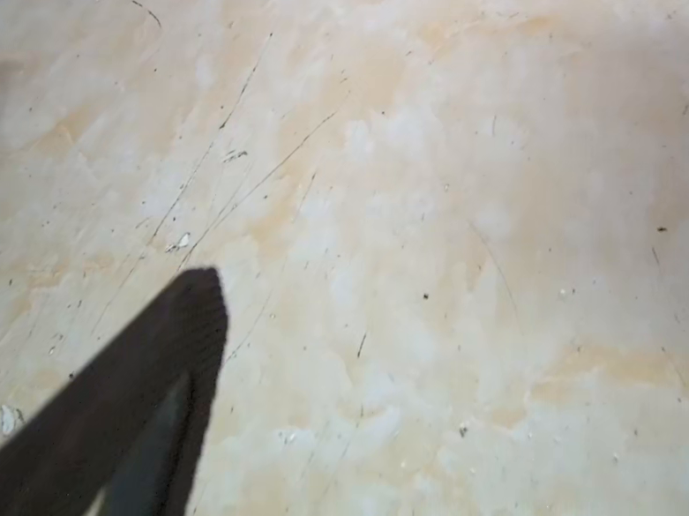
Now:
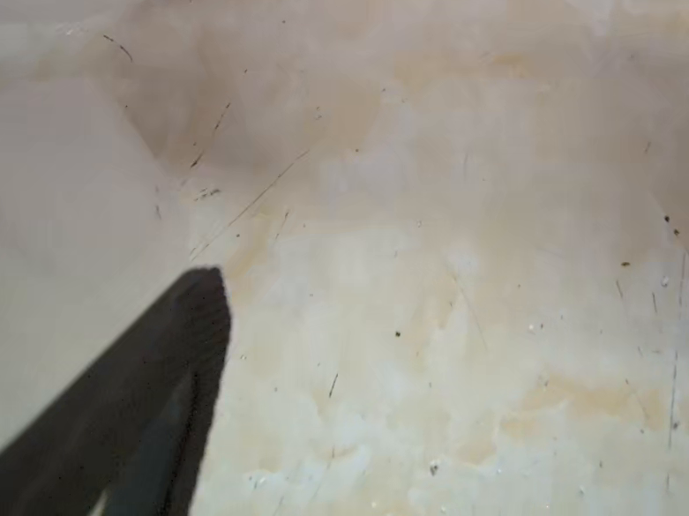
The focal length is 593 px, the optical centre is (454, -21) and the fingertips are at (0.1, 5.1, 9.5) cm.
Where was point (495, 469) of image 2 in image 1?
[526, 433]
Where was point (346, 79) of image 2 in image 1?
[371, 42]
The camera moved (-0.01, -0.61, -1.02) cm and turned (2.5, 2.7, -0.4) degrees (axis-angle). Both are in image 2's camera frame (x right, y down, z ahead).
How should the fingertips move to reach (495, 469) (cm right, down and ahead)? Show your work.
In image 1: (526, 433)
Lens distortion: small
Corrected for the turn = (526, 433) rotated by (-2.5, -2.7, 0.4) degrees = (496, 474)
Shift in y = 474 - 469 = 5 px, too small to triangulate
Estimated depth ~ 21.1 cm
Right of the camera ~ 1.4 cm
Down from the camera ~ 16.3 cm
Offset = (right, down, depth) - fingertips = (1.4, 16.3, 21.1) - (0.1, 5.1, 9.5) = (1.3, 11.2, 11.6) cm
Would closing now pinch that exact spot? no
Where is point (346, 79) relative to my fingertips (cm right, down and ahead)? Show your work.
In image 1: (371, 42)
Lens distortion: small, but non-square pixels can throw off triangulation
Estimated depth ~ 32.7 cm
Right of the camera ~ -6.0 cm
Down from the camera ~ 5.2 cm
Offset = (right, down, depth) - fingertips = (-6.0, 5.2, 32.7) - (0.1, 5.1, 9.5) = (-6.1, 0.1, 23.2) cm
Would closing now pinch that exact spot? no
